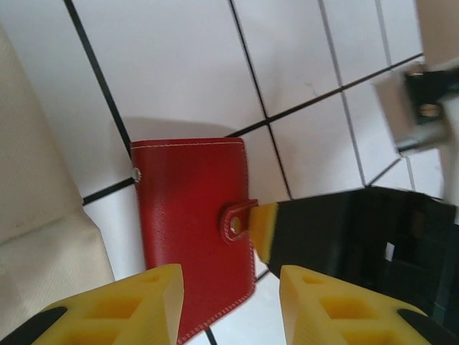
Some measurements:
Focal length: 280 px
Q1. Would you say the cream fabric seen at (53, 254) is less than 5 inches from the gripper's fingertips? Write 1 for yes and 0 for no.
A1. 1

